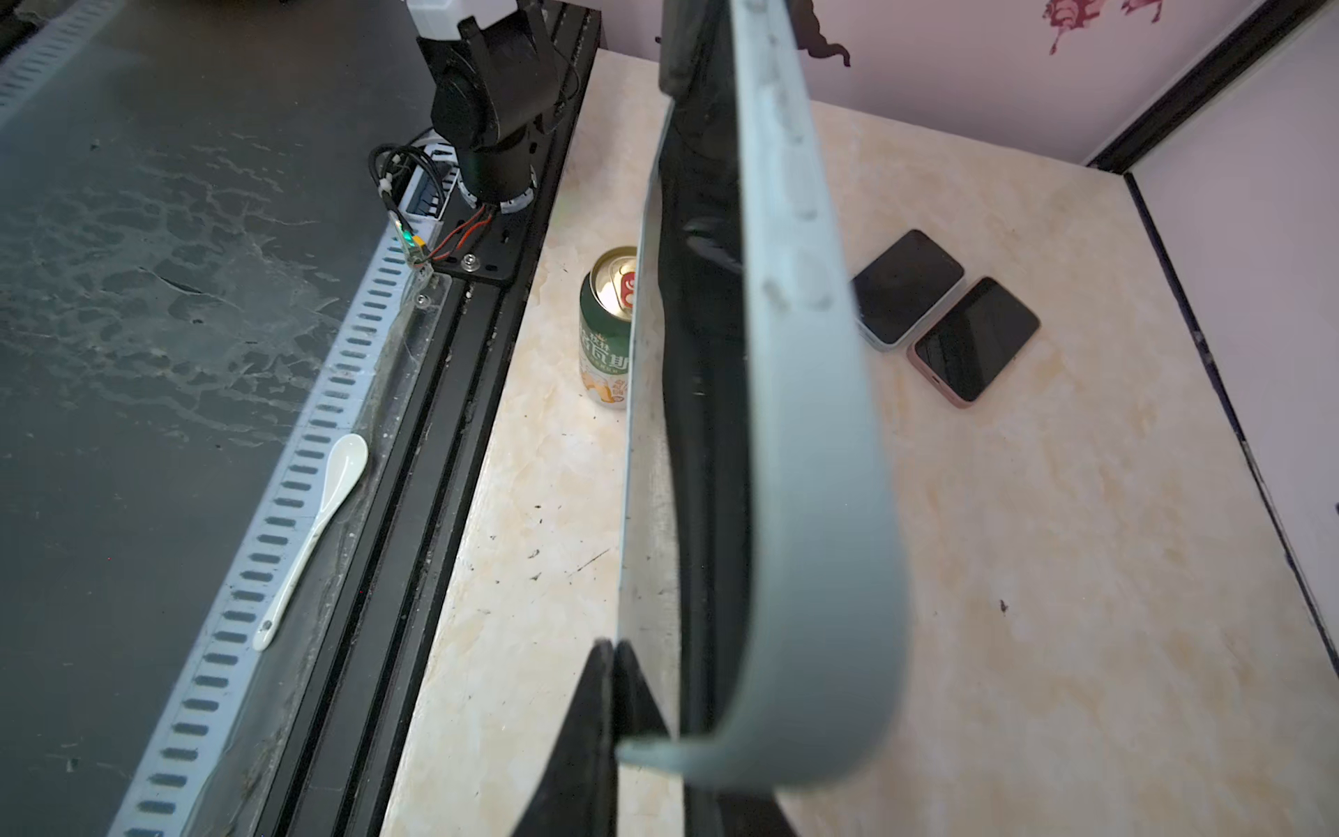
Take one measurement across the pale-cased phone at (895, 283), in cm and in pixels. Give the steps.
Real span ≈ 7.1 cm
Edges: (873, 260), (925, 315)
Apparent span = √((925 - 873)² + (315 - 260)²) = 76 px
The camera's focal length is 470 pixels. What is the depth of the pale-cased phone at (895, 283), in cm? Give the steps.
Distance from the camera = focal length × real span / apparent span = 470 × 7.1 / 76 = 43.9 cm
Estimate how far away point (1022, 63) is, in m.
0.595
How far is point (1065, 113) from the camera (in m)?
0.635
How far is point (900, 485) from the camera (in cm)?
39.2
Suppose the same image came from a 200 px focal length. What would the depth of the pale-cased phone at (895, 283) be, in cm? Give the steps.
Distance from the camera = focal length × real span / apparent span = 200 × 7.1 / 76 = 18.7 cm
